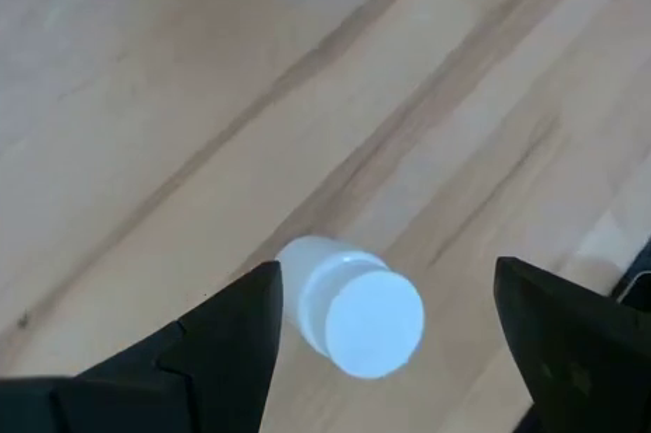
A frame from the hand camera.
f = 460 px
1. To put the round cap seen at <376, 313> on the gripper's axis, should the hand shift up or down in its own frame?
Down.
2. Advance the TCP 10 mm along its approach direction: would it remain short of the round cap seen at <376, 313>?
Yes.
